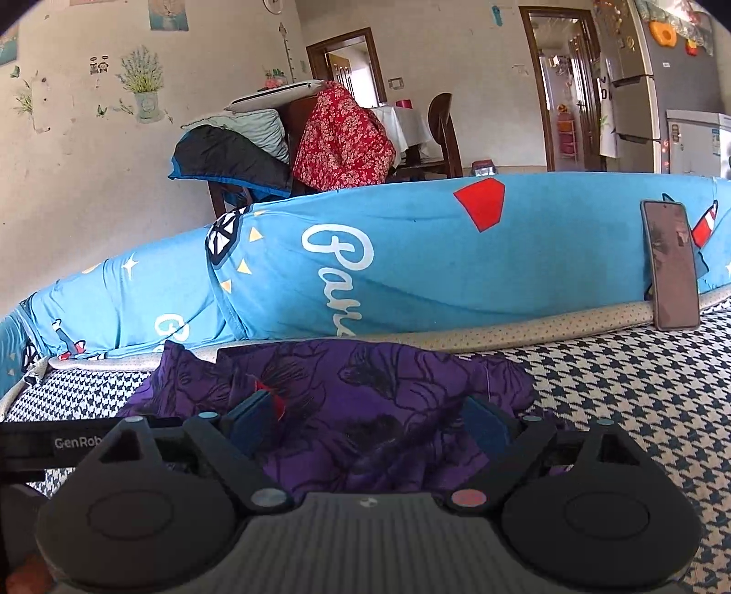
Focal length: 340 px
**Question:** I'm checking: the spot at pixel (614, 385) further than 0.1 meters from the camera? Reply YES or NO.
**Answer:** YES

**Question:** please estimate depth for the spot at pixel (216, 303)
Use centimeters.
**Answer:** 43.6 centimeters

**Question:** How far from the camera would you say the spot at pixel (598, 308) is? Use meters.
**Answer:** 0.336 meters

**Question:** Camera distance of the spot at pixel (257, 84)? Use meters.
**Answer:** 1.889 meters

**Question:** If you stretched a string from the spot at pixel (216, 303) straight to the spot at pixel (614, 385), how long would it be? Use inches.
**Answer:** 19.0 inches

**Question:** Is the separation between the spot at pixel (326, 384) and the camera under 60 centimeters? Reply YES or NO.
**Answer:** YES

